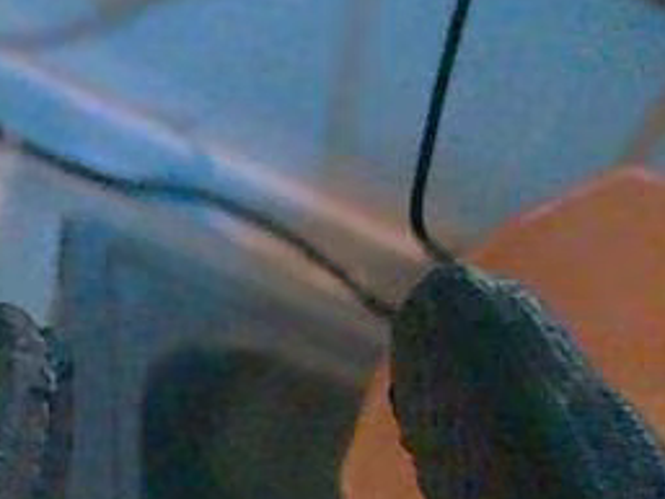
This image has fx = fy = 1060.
what is distance of the spot at (115,425) to the camera
Reply in plain English. From where the picture was taken, the spot at (115,425) is about 32.9 cm away.
what is distance of the spot at (40,337) to the camera
Reply in plain English. From where the picture was taken, the spot at (40,337) is about 9.2 cm away.
what is distance of the spot at (102,275) to the camera
Reply in plain English. From where the picture was taken, the spot at (102,275) is about 41.8 cm away.
what is distance of the spot at (122,409) to the camera
Reply in plain English. From where the picture was taken, the spot at (122,409) is about 34.2 cm away.
what is distance of the spot at (130,239) to the camera
Reply in plain English. From where the picture was taken, the spot at (130,239) is about 46.3 cm away.
